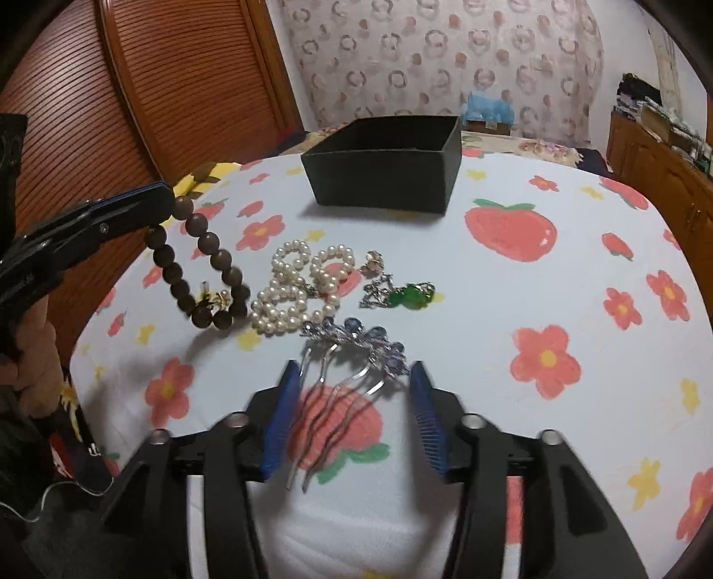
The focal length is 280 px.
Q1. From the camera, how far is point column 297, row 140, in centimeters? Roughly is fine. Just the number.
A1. 118

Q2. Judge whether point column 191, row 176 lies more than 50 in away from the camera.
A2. No

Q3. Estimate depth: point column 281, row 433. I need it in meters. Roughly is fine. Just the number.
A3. 0.08

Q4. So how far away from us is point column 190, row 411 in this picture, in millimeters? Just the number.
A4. 143

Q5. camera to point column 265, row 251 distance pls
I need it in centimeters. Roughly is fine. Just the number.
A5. 23

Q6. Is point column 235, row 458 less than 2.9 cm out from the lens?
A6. No

